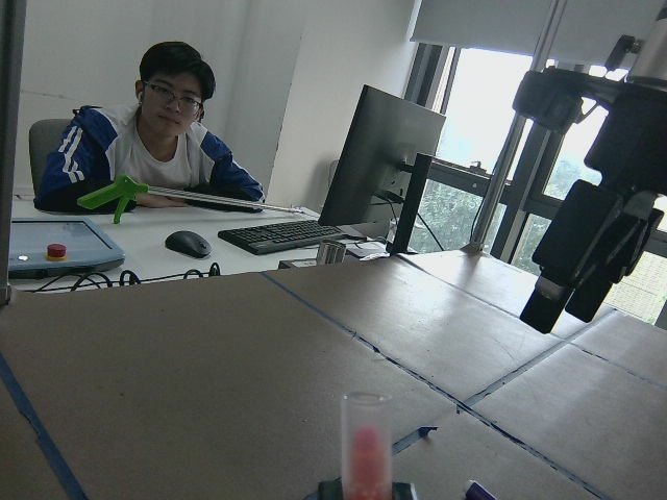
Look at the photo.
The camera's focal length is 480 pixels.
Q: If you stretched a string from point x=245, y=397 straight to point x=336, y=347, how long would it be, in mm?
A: The distance is about 176 mm.
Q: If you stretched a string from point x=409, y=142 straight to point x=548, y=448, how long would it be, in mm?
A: The distance is about 859 mm.
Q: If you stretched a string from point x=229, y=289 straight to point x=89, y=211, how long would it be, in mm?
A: The distance is about 650 mm.
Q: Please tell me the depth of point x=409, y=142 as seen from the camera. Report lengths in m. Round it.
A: The depth is 1.23 m.
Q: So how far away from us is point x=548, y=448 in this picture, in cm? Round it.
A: Somewhere near 53 cm.
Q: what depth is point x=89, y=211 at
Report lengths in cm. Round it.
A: That's 118 cm.
